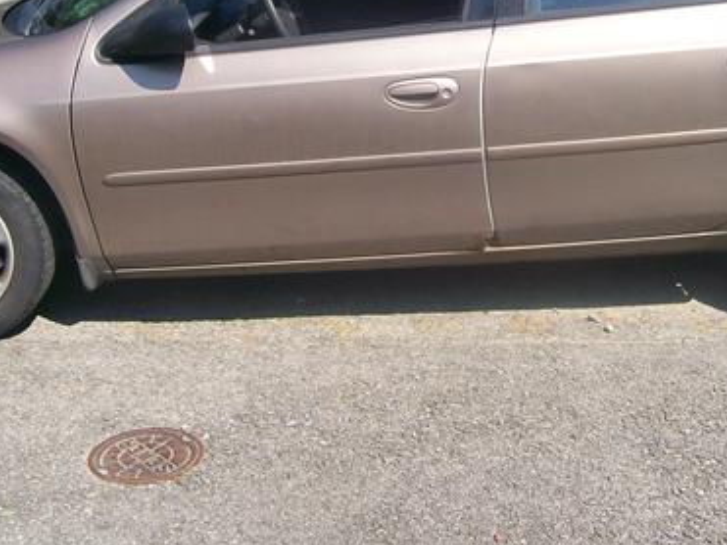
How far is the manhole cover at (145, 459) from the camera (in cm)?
376.4
